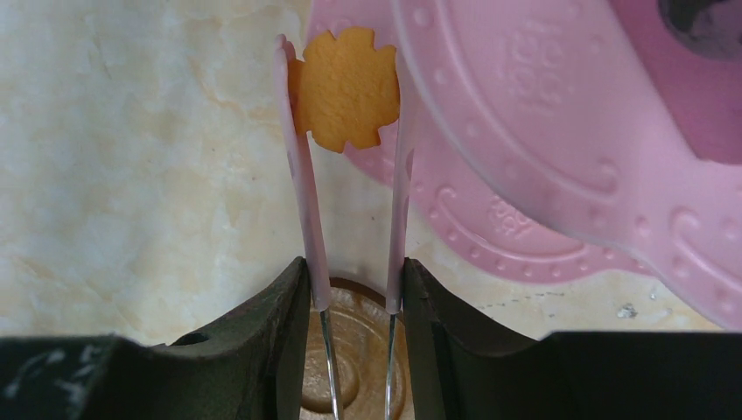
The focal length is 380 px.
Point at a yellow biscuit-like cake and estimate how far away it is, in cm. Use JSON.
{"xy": [344, 87], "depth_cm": 11.5}
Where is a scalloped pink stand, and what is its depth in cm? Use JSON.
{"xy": [511, 76], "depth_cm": 6.9}
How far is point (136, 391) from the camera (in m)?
0.03
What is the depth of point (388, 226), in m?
0.19
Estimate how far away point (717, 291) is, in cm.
6.9
